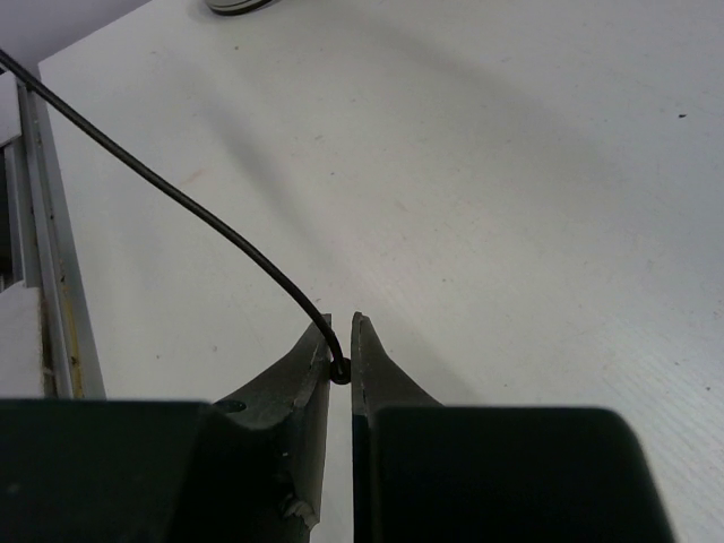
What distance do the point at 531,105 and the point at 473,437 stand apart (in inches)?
12.31

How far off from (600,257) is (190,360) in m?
0.231

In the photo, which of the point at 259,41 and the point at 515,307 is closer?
the point at 515,307

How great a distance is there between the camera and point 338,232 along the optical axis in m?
0.280

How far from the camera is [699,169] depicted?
23.8 cm

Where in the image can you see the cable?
(191,204)

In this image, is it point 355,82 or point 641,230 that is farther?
point 355,82

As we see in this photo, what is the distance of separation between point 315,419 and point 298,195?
228 millimetres

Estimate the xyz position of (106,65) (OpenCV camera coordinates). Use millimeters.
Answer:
(-302, -252, 517)

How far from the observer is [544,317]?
8.49 inches

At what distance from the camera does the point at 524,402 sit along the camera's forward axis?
0.197 meters

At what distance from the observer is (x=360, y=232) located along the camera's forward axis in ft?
0.903

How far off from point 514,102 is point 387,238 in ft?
0.449

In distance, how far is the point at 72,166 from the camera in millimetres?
411

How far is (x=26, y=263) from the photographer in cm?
35.5

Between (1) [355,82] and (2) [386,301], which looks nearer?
(2) [386,301]

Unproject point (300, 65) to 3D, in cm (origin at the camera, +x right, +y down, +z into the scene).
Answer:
(-5.7, -19.5, 40.2)

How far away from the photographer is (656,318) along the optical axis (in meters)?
0.201
